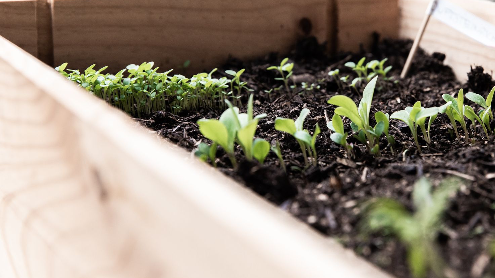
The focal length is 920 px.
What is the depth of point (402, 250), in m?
0.506
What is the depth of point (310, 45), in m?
0.834
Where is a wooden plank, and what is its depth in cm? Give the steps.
Position in the image: (185, 26)
Edge pixels: (54, 36), (332, 15)
Apparent span = √((332 − 54)² + (36 − 15)²) = 279 px
Actual span ≈ 23.9 cm
Distance = focal length × actual span ÷ apparent span = 920 × 23.9 ÷ 279 = 78.8 cm
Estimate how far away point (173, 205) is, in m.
0.479
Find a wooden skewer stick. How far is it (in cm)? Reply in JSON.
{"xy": [419, 36], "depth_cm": 79.0}
